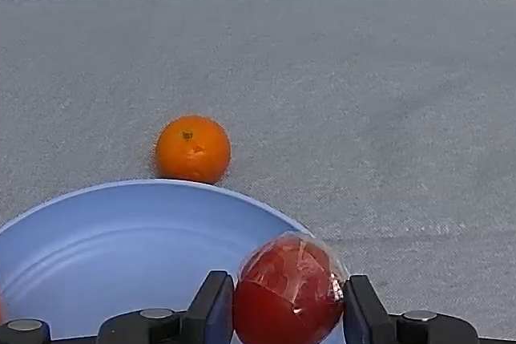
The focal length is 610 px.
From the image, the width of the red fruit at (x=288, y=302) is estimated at 3.0 centimetres.
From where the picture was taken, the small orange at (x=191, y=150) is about 29.2 centimetres away.
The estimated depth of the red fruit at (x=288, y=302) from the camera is 13.1 centimetres.
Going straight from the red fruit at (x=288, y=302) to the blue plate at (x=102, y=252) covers 16.4 centimetres.
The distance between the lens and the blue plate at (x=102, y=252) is 27.0 centimetres.
